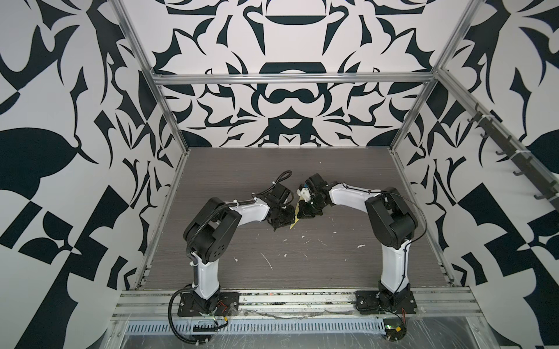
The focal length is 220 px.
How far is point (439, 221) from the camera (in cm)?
93.2
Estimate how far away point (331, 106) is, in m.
1.10
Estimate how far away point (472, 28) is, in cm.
78.9
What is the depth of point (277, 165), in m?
1.28
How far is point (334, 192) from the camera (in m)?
0.71
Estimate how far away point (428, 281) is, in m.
0.81
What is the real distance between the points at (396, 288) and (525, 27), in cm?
81.4
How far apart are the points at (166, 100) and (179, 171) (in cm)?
37.3
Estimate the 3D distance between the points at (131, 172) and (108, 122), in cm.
20.1
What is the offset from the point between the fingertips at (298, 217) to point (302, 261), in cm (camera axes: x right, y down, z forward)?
0.5, 14.6, -11.6
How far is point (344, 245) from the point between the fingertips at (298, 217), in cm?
21.7
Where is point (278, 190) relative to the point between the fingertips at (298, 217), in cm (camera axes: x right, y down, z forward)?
-8.9, -13.2, -17.9
